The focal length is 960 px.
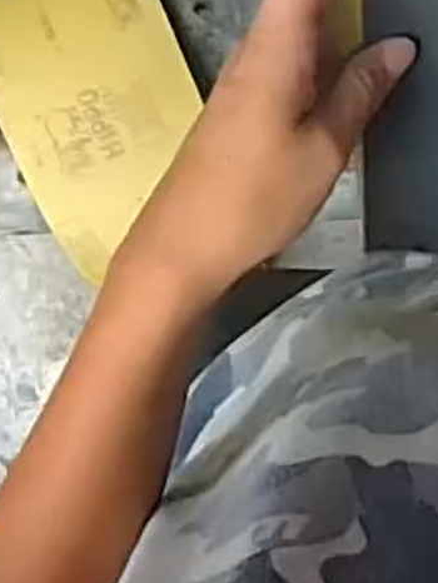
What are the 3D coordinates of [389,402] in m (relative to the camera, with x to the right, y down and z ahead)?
(0.063, 0.041, 0.353)

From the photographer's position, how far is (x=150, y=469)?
389 mm

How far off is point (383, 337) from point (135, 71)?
327 millimetres

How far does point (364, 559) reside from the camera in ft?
0.905

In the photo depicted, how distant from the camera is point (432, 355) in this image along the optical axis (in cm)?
37.8

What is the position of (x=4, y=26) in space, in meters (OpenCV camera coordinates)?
(-0.148, -0.185, 0.675)

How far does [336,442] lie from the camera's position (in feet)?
1.101

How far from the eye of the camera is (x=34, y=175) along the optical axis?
0.687m

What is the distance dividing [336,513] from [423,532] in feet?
0.090

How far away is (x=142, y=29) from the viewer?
0.653 metres

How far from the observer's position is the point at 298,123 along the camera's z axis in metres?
0.330

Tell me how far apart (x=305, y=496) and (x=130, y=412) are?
8.0cm

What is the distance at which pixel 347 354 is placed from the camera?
0.409 m

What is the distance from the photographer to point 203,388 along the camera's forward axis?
0.579 meters

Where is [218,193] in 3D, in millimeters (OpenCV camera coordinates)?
(0, -34, 334)
